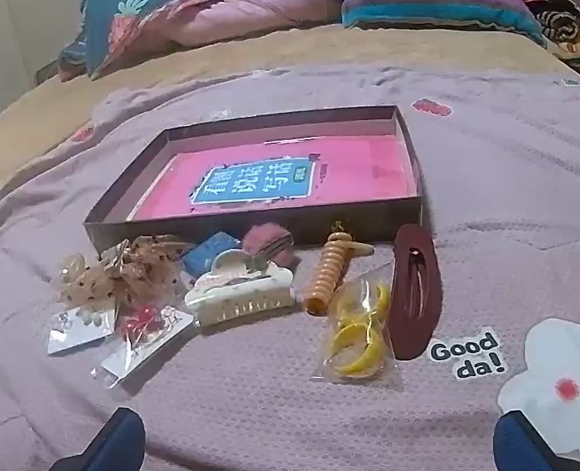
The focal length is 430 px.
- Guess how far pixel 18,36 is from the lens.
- 93.4 in.
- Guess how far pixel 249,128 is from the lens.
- 21.5 in.
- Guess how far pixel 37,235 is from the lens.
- 17.9 in.
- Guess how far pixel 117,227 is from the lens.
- 14.6 in.
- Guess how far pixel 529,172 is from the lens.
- 15.8 in.
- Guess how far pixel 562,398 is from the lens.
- 8.1 in.
